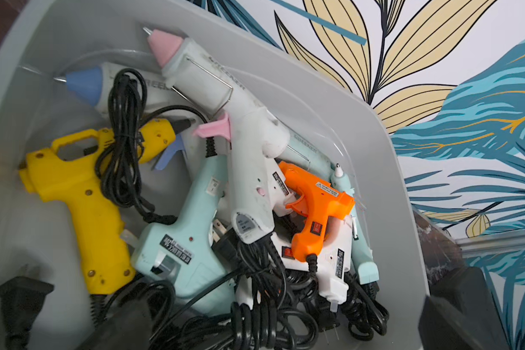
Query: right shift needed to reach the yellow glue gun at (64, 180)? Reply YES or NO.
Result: NO.
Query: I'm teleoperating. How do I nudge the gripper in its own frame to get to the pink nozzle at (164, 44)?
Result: Measured from the fingertips in gripper coordinates, the pink nozzle at (164, 44) lies 10.3cm to the left, 5.2cm up and 19.6cm forward.
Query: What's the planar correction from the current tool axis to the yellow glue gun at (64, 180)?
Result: Aligning the claw with the yellow glue gun at (64, 180) in the end effector's frame takes 15.6cm to the left and 2.3cm down.
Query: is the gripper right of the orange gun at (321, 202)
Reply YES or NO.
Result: NO.
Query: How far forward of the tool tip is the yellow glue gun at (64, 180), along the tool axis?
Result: Ignoring sideways offset, the yellow glue gun at (64, 180) is ahead of the fingertips along the approach axis by 10.9cm.
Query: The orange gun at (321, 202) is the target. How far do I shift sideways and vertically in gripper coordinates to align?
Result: In the gripper's own frame, pointing the fingers straight at the orange gun at (321, 202) calls for a shift of 4.1cm to the right and 10.6cm down.
